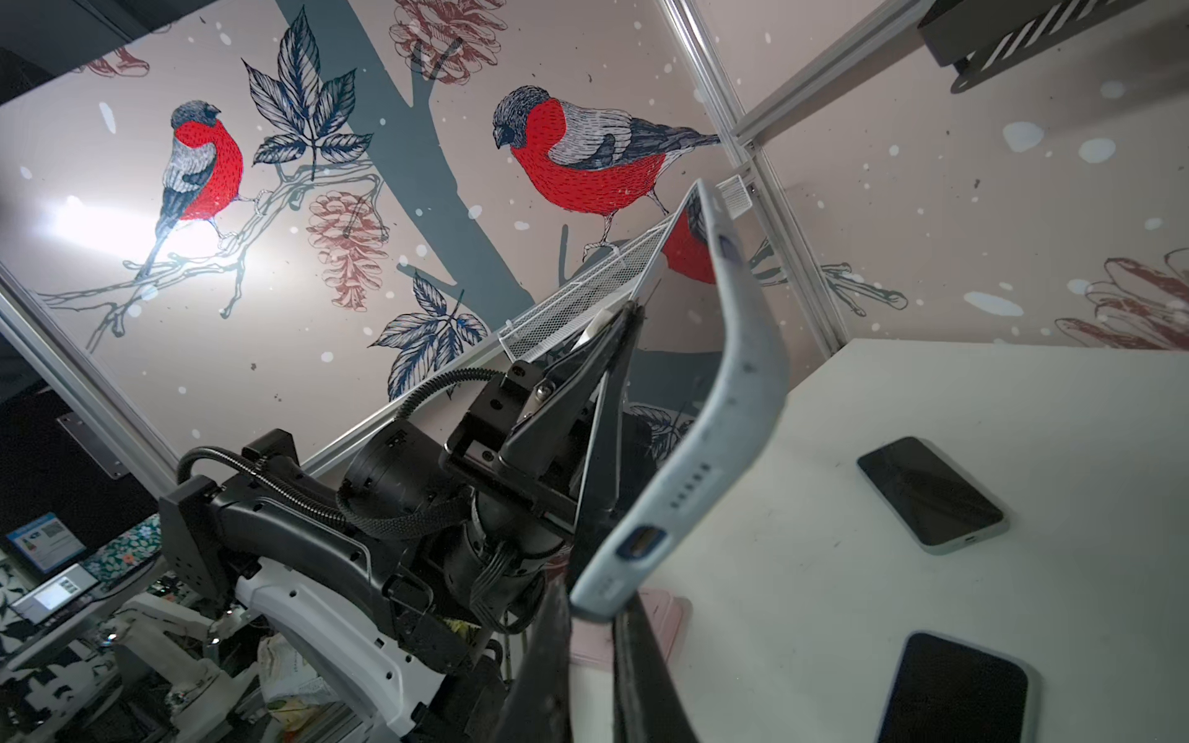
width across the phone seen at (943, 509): 7 cm.
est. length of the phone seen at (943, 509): 14 cm.
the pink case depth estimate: 49 cm.
